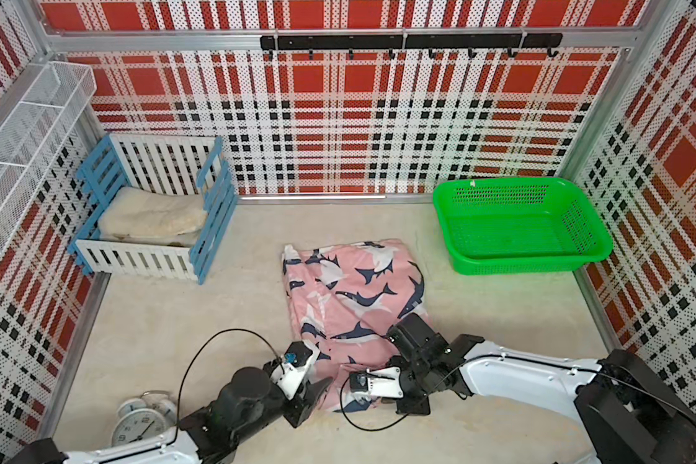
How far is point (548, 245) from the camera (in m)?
1.133
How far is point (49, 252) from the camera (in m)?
0.956
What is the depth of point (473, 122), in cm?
111.6
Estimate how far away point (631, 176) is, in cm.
97.8
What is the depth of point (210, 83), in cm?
101.7
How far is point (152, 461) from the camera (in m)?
0.543
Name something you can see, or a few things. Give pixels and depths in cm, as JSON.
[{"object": "pink shark print shorts", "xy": [345, 301], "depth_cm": 103.2}, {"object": "white twin bell alarm clock", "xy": [144, 417], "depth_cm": 83.2}, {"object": "blue and white slatted crate", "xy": [154, 203], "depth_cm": 117.5}, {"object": "beige folded towel", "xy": [131, 213], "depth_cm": 114.0}, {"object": "green plastic basket", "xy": [503, 226], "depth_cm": 118.3}]
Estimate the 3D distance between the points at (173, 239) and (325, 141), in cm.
45.2
